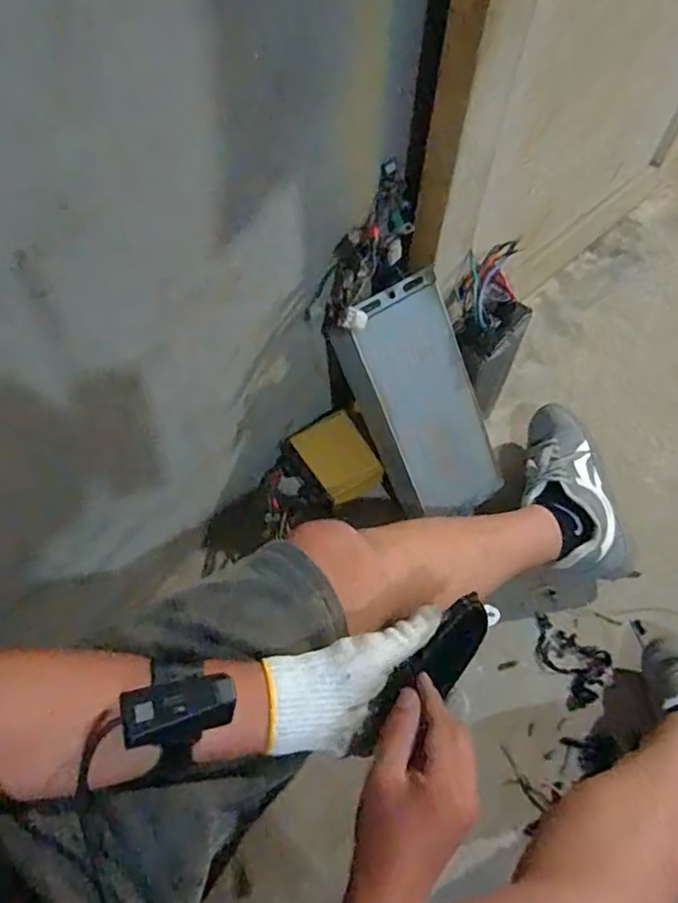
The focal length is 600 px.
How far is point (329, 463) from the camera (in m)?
0.86
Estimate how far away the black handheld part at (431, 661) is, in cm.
49.3
